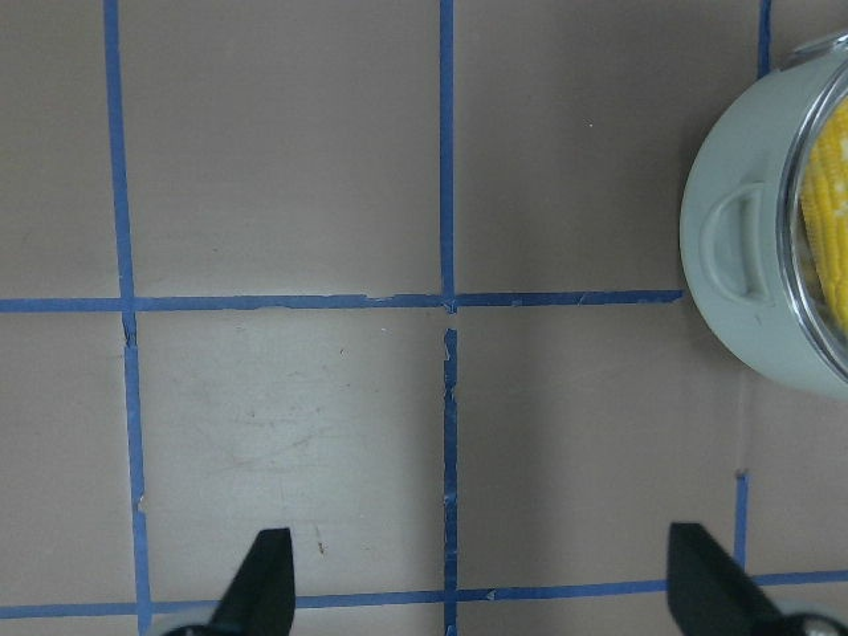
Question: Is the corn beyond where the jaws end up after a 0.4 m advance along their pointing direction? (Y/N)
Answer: N.

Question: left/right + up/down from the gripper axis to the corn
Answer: Right 0.242 m; up 0.123 m.

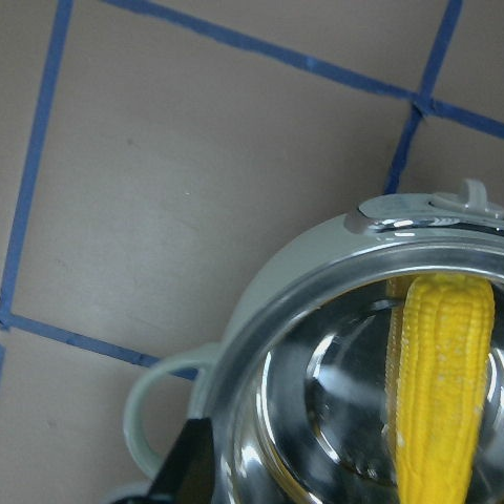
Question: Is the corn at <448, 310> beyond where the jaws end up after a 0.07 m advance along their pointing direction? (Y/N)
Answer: Y.

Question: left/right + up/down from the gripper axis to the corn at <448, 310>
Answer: Right 0.053 m; up 0.018 m.

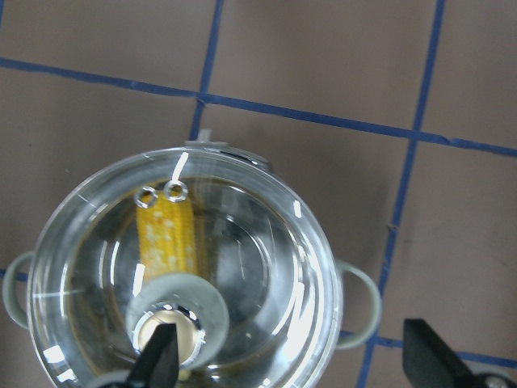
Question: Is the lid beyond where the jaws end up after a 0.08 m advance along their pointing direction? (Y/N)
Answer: Y.

